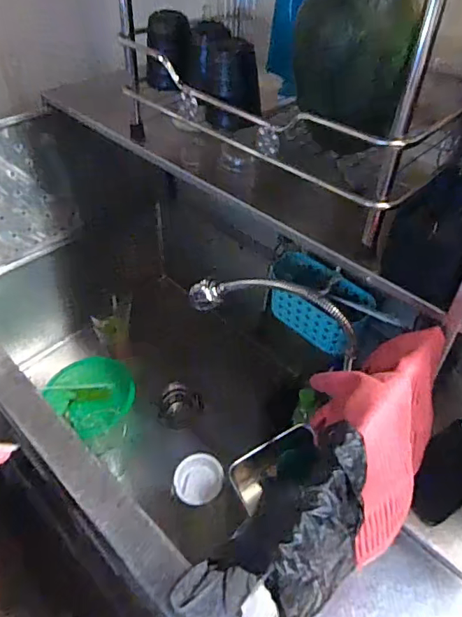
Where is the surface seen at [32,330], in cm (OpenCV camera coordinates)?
(-45.7, 3.7, 115.3)

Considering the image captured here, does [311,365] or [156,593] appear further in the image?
[311,365]

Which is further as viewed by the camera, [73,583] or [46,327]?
[73,583]

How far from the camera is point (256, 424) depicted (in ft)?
4.04

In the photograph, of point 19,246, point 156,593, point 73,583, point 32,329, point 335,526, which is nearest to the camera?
point 335,526

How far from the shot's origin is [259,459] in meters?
0.75

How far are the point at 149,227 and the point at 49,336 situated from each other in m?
0.35

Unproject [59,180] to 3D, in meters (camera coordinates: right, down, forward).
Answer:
(-0.371, -0.284, 1.007)

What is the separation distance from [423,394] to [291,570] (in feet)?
0.80

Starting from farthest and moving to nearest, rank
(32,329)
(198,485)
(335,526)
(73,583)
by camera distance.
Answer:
(73,583), (32,329), (198,485), (335,526)

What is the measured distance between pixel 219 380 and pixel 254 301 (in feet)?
0.73

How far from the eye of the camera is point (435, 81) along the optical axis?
1.885 ft

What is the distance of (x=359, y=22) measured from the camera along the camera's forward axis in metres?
0.36

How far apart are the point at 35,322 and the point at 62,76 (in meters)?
0.60

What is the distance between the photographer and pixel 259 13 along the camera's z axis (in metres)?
0.70

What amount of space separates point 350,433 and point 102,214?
2.876 ft

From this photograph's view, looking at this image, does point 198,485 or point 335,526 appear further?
point 198,485

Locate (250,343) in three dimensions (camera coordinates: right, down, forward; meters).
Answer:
(0.055, 0.077, 1.242)

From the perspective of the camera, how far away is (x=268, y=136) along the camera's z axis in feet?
1.76

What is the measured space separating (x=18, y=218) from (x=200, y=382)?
59.3cm

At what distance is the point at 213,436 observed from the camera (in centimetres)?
125.5

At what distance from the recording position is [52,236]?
1041 mm

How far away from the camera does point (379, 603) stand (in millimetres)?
630
